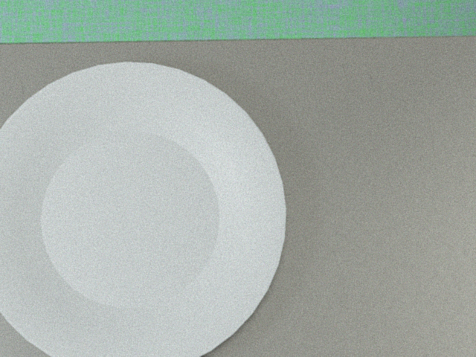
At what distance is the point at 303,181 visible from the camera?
1.05m

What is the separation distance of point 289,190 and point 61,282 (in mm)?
205

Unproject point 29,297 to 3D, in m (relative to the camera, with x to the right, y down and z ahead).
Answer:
(-0.171, 0.097, 1.019)

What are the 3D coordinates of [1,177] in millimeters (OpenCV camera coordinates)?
(-196, -1, 1033)

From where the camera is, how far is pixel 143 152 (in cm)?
104.9

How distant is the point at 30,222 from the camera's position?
3.403 ft

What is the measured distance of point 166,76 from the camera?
104.2 centimetres

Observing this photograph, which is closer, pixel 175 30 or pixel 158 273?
pixel 158 273

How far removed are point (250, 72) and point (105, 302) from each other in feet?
0.75

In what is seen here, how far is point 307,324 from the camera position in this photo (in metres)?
1.03

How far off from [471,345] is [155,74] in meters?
0.34

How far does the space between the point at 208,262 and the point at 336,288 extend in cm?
10.8

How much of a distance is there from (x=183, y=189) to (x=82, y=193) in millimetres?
85

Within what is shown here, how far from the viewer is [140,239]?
1037 mm

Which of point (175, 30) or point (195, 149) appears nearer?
point (195, 149)

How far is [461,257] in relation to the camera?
1.04 meters

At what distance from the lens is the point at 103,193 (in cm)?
104.4

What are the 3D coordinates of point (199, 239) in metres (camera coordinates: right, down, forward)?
(-0.032, 0.051, 1.036)

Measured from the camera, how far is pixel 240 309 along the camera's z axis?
1009 mm

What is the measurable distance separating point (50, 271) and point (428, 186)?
32.4cm
